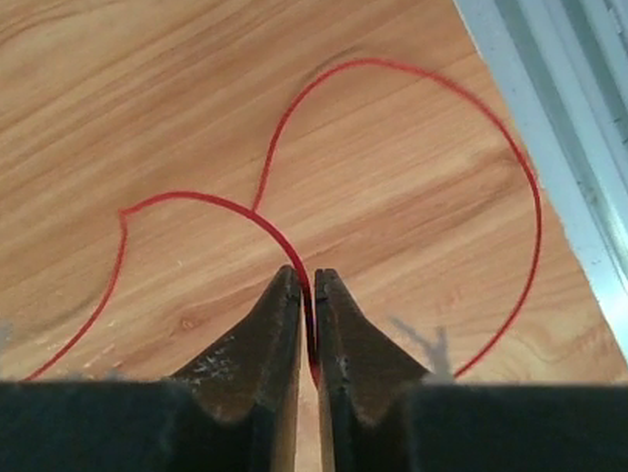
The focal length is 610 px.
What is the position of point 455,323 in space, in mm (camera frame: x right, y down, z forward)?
(56, 35, 242)

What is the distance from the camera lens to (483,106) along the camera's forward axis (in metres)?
0.227

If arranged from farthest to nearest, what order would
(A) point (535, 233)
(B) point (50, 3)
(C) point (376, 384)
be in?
(A) point (535, 233) > (B) point (50, 3) > (C) point (376, 384)

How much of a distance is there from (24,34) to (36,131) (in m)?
0.035

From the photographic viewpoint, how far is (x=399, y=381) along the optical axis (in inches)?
3.23

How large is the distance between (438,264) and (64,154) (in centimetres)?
14.8

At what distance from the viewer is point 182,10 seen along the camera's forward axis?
0.215 m

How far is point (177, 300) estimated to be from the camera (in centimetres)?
23.4

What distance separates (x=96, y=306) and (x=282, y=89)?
109 millimetres

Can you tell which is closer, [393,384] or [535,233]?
[393,384]

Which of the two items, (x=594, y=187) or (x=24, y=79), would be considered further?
(x=594, y=187)

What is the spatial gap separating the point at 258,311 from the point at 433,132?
137 mm

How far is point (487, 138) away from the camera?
0.752 ft

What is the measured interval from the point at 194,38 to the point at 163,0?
1.7 centimetres

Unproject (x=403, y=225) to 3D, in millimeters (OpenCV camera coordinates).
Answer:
(35, -4, 233)

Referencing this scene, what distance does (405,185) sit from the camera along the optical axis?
231 millimetres

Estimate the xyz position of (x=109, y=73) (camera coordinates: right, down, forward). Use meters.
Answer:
(-0.075, -0.060, 0.218)

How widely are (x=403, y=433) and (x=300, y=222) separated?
194mm

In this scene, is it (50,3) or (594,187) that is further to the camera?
(594,187)

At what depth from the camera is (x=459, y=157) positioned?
230mm

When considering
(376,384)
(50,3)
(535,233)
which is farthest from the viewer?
(535,233)

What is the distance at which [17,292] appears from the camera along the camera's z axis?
230mm

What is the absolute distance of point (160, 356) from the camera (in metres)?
0.237
